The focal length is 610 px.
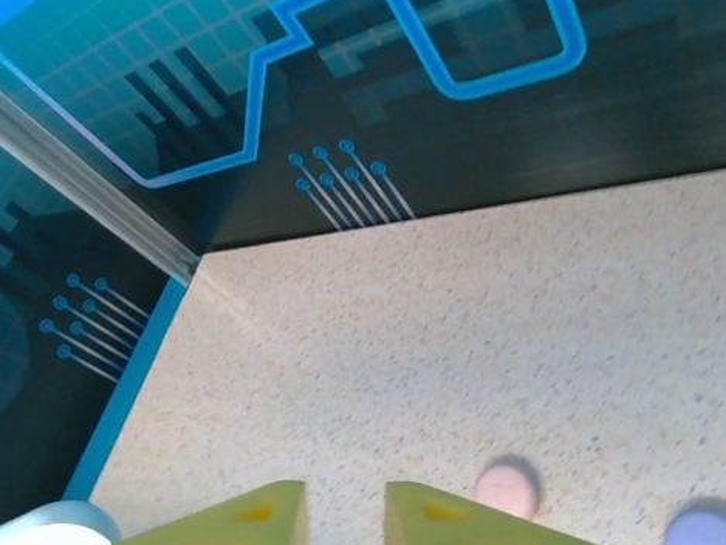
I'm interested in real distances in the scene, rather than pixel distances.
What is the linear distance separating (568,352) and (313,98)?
0.344 metres

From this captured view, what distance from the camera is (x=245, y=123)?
672 mm

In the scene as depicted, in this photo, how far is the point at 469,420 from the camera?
0.533 m

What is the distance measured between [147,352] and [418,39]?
1.977 feet

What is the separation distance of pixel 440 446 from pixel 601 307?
0.605 feet

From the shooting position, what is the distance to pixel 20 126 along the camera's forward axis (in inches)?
30.26

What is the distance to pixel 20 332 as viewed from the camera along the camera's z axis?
771 millimetres

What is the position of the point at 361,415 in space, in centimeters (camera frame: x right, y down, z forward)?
(-0.2, 14.2, 59.9)

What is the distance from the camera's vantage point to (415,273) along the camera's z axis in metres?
0.673

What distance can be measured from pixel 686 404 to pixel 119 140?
0.688m

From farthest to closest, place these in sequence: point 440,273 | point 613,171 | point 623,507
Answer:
point 440,273
point 613,171
point 623,507

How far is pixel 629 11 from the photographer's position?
1.498ft

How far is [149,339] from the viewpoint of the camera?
0.900 meters

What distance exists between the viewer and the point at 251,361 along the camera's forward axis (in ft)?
2.405

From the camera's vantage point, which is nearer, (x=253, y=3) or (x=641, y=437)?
(x=641, y=437)

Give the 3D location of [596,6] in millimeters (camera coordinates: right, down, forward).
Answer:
(174, -197, 460)

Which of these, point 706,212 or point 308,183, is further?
point 308,183

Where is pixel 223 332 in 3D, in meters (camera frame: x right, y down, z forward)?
(-0.185, 0.079, 0.795)

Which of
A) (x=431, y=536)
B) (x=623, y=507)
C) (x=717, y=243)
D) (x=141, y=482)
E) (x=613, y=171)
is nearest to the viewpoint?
(x=431, y=536)

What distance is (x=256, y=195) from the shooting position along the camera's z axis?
2.568 ft

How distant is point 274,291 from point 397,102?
0.312m

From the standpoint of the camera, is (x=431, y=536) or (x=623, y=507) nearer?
(x=431, y=536)

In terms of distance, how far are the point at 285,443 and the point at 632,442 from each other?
33.5 cm
